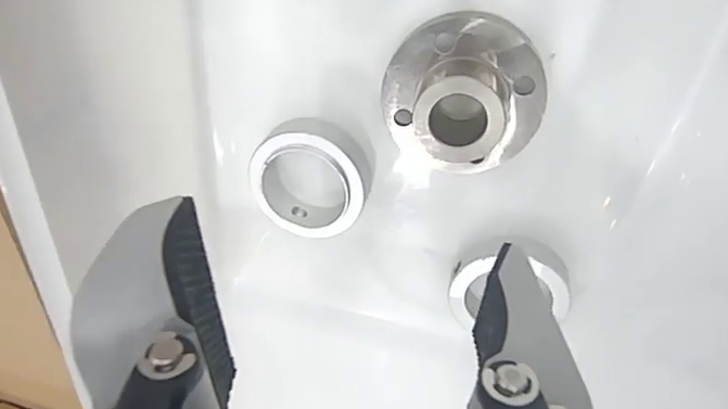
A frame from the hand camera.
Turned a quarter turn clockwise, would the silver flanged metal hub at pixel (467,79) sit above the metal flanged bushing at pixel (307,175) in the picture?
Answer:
no
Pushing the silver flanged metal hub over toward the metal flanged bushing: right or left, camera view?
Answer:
left
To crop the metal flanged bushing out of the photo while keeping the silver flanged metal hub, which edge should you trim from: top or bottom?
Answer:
bottom
